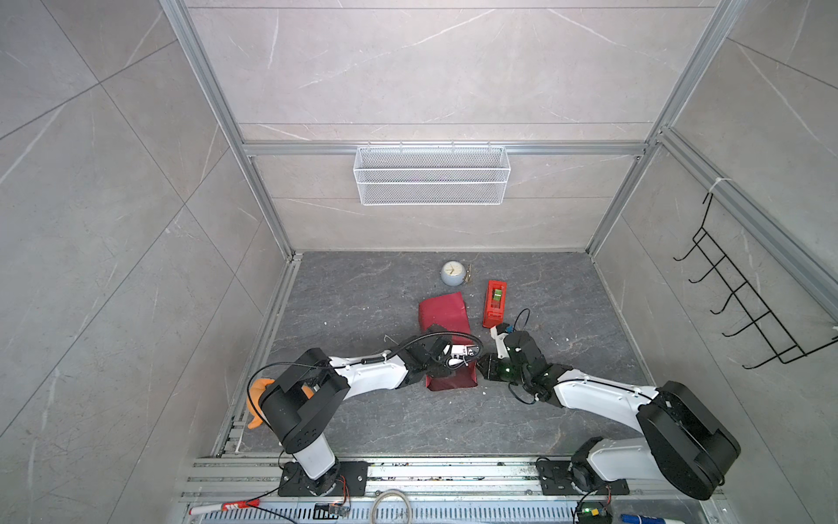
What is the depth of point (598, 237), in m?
1.195
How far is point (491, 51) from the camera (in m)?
0.756
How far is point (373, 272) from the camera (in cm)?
116.8
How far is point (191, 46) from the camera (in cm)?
73.1
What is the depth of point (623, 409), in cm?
50.1
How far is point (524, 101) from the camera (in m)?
0.844
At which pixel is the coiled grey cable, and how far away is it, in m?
(378, 492), 0.731 m
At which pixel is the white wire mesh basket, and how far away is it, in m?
(377, 180), 0.952 m
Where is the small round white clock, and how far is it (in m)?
(453, 273), 1.108 m
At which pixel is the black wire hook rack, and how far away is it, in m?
(775, 335), 0.631 m
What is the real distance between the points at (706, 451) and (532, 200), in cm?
82.4
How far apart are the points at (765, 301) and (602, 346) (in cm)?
40.1
